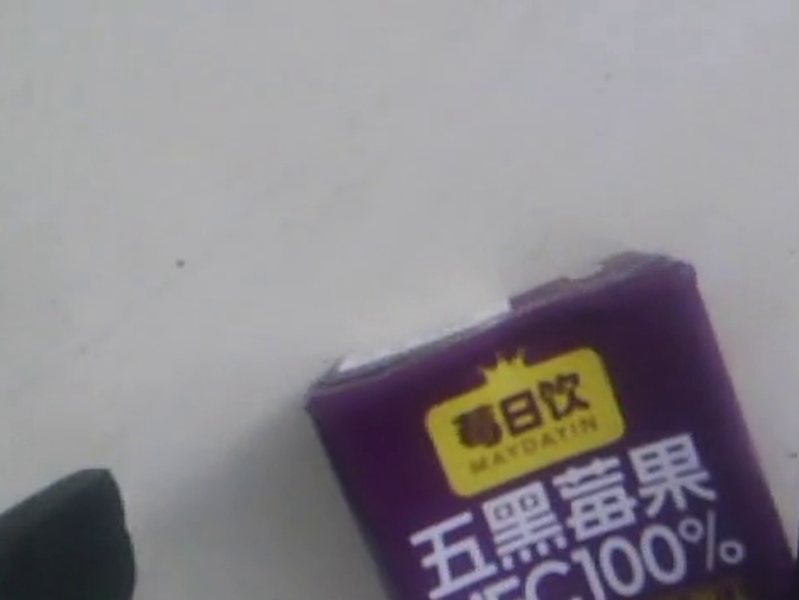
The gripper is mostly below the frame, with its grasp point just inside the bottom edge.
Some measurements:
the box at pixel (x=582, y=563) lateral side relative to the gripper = Right.
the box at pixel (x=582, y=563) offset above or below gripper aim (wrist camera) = Up by 1.4 cm.
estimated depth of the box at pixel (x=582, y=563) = 10.2 cm.
